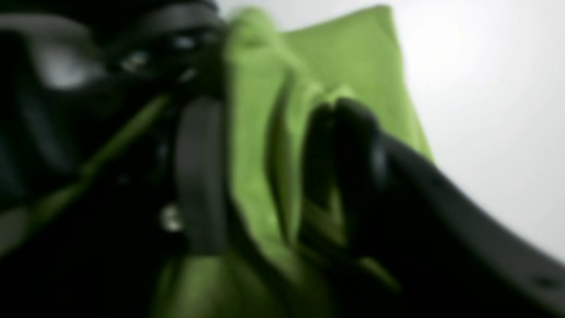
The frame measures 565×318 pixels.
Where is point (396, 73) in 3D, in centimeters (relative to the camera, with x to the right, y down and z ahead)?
(3.9, -3.0, 13.0)

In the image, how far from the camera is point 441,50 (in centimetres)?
14.5

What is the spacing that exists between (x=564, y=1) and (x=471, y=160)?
0.069m

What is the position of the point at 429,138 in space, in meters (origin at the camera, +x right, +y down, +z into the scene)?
(0.058, -0.008, 0.150)

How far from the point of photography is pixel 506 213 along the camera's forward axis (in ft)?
0.507

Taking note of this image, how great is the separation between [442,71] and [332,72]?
2.04 inches

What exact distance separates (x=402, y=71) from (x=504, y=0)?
5.2cm

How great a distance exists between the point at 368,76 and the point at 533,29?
75 millimetres

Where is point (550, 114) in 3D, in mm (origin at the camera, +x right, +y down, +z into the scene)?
(106, -18, 149)

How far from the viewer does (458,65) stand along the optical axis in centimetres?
14.6

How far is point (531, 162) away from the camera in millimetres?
152

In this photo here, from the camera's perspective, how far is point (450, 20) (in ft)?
0.471

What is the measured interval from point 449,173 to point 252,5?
10.2cm

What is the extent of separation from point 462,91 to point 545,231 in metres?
0.068

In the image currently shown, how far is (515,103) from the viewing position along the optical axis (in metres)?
0.148

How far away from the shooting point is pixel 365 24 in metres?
0.133

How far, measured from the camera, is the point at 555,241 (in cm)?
15.7

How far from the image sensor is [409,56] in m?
0.145
